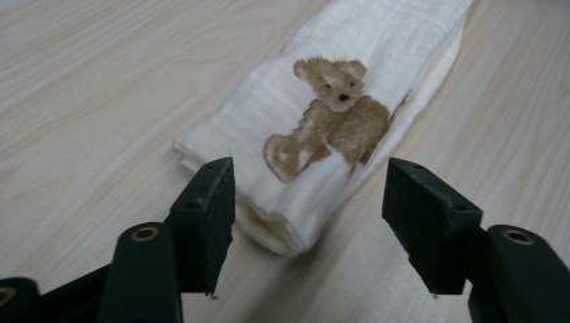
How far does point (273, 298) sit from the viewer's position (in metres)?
0.117

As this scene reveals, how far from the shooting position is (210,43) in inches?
6.80

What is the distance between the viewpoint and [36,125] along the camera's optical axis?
0.467 ft

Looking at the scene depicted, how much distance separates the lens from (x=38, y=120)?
0.143 m

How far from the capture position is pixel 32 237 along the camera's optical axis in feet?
0.396

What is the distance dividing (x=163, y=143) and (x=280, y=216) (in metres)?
0.070

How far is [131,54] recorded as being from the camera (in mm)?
165

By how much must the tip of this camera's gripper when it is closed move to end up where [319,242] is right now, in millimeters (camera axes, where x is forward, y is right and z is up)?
(14, 5, -28)

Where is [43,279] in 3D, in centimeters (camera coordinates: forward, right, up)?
(11.4, -9.5, -4.6)

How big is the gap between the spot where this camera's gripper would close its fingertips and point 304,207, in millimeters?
15

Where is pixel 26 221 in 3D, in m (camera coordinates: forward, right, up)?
(0.123, -0.110, -0.025)

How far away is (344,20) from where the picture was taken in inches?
7.05

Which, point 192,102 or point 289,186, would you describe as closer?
point 289,186

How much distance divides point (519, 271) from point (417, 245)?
28 mm

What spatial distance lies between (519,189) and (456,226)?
11.0 cm

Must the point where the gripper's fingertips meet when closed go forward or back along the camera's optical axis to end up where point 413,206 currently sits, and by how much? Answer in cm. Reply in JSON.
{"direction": "back", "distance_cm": 3.1}

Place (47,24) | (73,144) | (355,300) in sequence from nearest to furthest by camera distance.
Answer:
1. (355,300)
2. (73,144)
3. (47,24)

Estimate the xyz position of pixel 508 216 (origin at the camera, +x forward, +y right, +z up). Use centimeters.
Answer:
(13.9, 10.7, -2.6)

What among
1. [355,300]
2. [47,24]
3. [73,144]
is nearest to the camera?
[355,300]

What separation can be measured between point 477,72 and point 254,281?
0.581 ft

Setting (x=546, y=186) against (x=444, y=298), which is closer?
(x=444, y=298)

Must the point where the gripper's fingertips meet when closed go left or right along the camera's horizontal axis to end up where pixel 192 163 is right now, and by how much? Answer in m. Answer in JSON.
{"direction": "left", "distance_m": 0.053}

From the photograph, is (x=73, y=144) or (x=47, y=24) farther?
(x=47, y=24)

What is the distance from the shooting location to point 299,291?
11.9 centimetres

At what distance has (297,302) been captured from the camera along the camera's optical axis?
11.7 cm

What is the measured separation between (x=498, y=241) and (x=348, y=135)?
0.287 feet

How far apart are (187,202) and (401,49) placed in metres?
0.159
